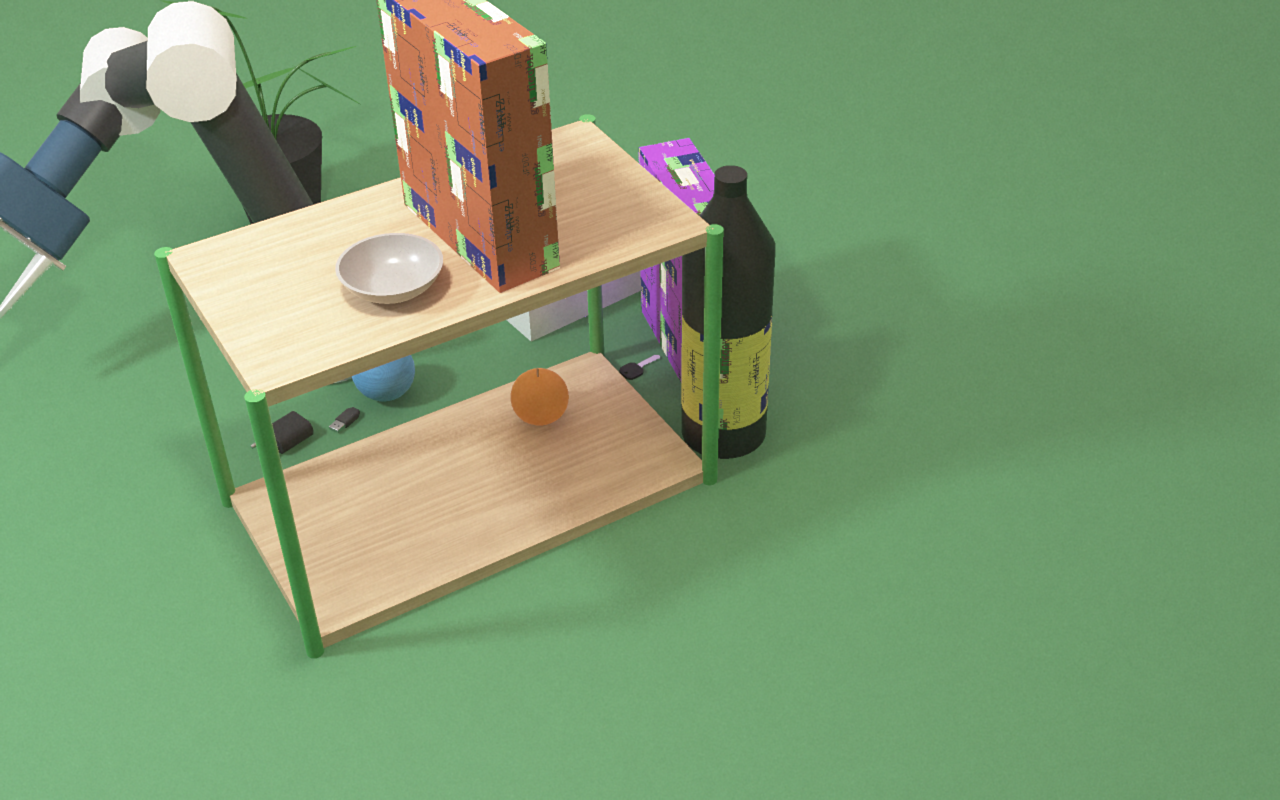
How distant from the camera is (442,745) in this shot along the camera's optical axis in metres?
1.283

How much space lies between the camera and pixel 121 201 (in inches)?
75.92

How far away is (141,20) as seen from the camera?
90.91 inches

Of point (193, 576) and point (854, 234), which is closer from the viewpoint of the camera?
point (193, 576)

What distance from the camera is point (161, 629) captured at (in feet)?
4.546

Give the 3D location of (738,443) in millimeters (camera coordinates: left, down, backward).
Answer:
(-100, 44, -1536)

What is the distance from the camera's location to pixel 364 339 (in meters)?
1.217

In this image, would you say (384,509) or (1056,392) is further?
(1056,392)

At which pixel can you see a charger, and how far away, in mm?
(290, 431), 1560 mm

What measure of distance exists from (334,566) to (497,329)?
0.397 metres

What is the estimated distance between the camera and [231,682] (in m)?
1.338

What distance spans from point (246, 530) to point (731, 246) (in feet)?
1.788

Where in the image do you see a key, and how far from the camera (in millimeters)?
(636, 368), 1655 millimeters

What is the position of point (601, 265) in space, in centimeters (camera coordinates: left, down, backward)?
(3.3, -11.4, -129.0)

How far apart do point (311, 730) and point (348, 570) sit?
0.565 ft

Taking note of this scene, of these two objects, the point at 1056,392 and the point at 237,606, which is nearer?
the point at 237,606

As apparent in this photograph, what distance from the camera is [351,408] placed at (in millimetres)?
1604

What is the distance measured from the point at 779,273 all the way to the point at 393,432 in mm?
509

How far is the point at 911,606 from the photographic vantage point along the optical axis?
4.571 ft
